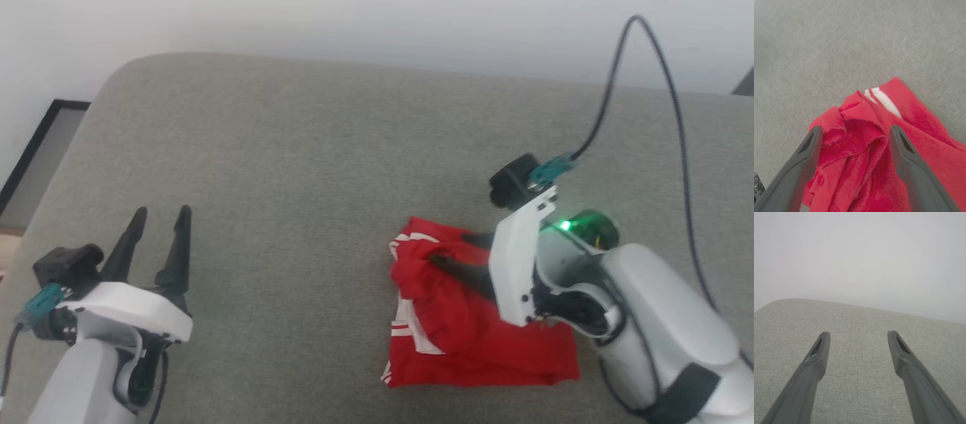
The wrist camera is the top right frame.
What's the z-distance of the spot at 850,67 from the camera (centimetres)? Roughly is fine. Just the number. 24
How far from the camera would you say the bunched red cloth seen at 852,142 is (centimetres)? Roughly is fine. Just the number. 14
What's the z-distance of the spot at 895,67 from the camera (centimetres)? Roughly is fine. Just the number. 22
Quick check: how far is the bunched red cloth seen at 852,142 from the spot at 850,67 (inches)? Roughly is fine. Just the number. 5
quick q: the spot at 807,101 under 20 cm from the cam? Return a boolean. False
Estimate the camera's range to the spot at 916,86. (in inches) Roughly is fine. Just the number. 8
